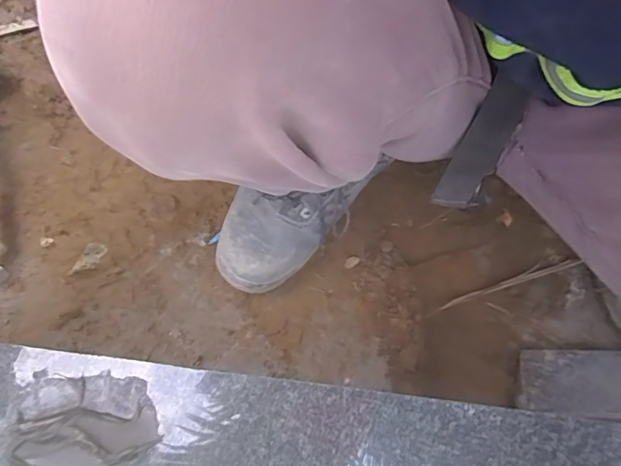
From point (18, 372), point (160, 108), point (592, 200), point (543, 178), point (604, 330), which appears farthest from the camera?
point (604, 330)

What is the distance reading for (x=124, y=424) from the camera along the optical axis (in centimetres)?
38.3

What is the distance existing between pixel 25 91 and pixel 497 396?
0.785 metres

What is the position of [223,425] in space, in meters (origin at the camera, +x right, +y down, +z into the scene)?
(-0.073, 0.161, 0.387)

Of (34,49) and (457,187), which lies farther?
(34,49)

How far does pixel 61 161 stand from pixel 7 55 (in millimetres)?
244

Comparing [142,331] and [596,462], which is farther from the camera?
[142,331]

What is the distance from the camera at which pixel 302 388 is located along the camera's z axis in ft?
1.327

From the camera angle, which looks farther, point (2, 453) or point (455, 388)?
point (455, 388)

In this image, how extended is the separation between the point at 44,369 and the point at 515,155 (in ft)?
1.433

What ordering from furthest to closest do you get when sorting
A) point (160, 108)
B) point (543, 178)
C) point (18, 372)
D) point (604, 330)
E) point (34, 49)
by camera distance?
point (34, 49), point (604, 330), point (18, 372), point (543, 178), point (160, 108)

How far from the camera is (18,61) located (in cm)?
74.3

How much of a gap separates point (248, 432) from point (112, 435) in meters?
0.110

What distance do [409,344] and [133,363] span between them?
284mm

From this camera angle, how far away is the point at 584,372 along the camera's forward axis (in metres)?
0.501

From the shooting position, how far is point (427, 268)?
0.556 metres

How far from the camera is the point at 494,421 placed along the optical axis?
15.53 inches

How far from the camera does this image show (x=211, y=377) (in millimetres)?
405

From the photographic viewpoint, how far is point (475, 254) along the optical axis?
564 millimetres

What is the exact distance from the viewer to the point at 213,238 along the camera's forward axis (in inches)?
22.44

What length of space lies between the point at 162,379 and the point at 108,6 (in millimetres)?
344

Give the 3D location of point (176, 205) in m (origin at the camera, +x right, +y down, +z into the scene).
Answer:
(-0.169, -0.035, 0.586)

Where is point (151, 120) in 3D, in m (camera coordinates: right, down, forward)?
(-0.050, -0.036, 0.147)
